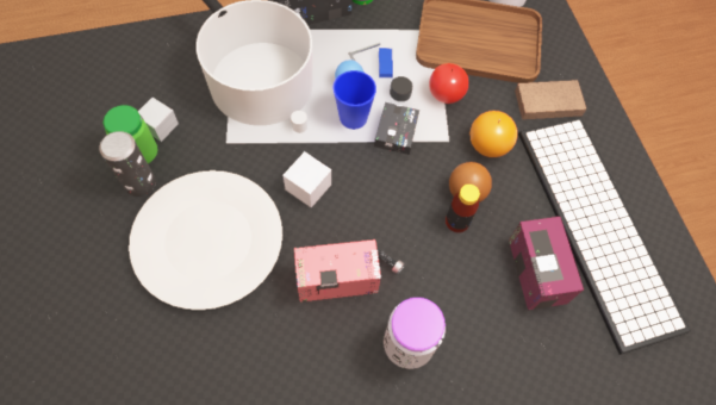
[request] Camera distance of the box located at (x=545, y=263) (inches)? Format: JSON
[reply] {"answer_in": 38.3}
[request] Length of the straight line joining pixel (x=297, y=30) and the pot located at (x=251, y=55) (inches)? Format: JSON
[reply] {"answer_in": 4.6}
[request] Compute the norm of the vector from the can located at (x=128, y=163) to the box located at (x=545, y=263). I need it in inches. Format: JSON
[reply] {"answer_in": 26.6}
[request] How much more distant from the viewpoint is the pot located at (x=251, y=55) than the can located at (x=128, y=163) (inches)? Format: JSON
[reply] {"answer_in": 9.2}
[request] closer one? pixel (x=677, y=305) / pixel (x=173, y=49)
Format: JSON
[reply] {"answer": "pixel (x=677, y=305)"}
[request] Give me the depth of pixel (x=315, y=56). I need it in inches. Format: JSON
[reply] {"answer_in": 48.4}
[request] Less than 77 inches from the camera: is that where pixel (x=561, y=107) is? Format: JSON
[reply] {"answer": true}
